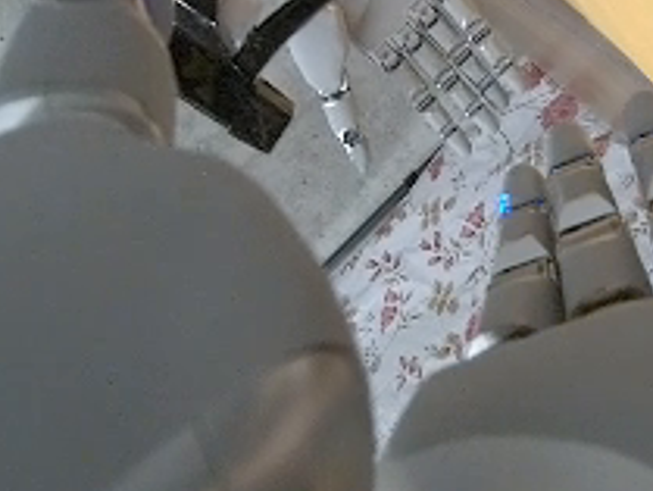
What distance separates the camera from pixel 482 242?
3.177 ft

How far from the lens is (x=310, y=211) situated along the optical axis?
118.7 cm

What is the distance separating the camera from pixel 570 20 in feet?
1.904

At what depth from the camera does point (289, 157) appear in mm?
1127

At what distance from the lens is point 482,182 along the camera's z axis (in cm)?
100.6

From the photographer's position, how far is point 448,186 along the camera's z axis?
1.051 m
